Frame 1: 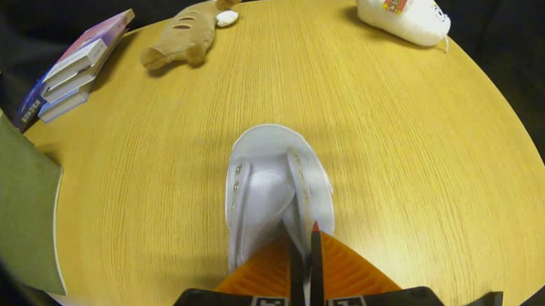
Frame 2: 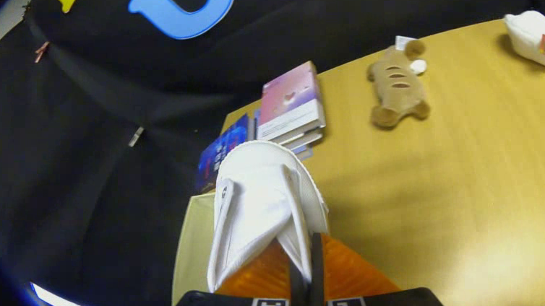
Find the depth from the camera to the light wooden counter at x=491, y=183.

It's 0.248 m away.

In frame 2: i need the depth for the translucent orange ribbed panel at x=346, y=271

I'd estimate 0.093 m.

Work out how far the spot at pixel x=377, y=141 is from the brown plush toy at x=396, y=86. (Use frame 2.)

Close to 0.133 m.

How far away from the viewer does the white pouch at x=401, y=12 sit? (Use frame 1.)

Around 0.242 m.

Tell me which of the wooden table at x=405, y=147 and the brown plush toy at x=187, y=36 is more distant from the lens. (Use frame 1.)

The brown plush toy is more distant.

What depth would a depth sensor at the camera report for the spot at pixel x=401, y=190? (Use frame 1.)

The camera is 0.199 m from the spot at pixel x=401, y=190.

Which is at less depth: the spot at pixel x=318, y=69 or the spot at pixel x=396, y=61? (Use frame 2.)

The spot at pixel x=396, y=61, I think.

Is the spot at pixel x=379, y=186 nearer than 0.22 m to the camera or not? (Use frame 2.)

No

